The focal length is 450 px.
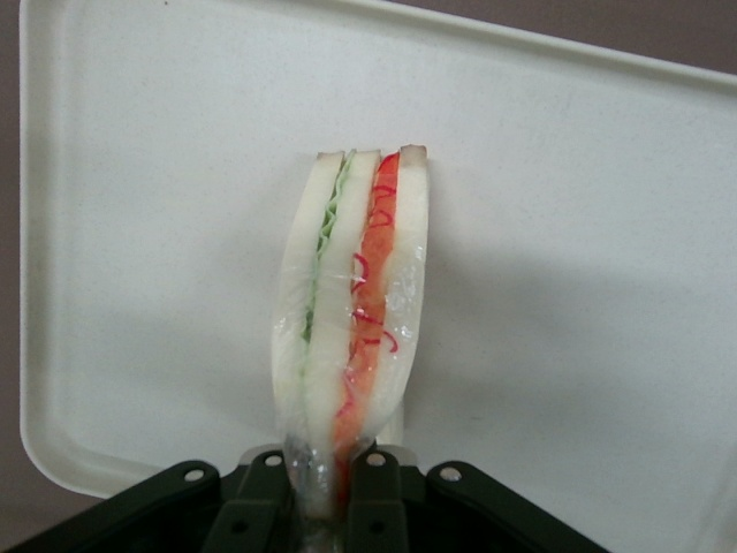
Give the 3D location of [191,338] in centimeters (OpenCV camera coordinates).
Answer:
(-9.2, 2.9, 22.9)

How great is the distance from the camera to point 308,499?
116 millimetres

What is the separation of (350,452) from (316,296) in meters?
0.048

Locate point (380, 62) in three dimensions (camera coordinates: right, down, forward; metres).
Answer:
(0.004, -0.094, 0.190)

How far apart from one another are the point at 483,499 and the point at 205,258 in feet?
0.557

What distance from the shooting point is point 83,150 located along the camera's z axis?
8.21 inches

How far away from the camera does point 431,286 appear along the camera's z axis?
21.1cm

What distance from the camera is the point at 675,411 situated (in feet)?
0.712

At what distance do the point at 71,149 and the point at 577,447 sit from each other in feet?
0.940

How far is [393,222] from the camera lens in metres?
0.161

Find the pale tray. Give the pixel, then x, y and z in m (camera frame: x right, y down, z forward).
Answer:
(576,230), at (0.092, -0.023, 0.200)

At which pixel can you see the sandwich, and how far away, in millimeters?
(351,311), 139 millimeters

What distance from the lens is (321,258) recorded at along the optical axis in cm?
15.0

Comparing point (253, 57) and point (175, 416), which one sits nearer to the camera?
point (253, 57)

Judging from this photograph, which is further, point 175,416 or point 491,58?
point 175,416

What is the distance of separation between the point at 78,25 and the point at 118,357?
0.157 meters

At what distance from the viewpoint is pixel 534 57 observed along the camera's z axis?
0.608 feet

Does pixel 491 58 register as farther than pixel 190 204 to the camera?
No

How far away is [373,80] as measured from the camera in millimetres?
192
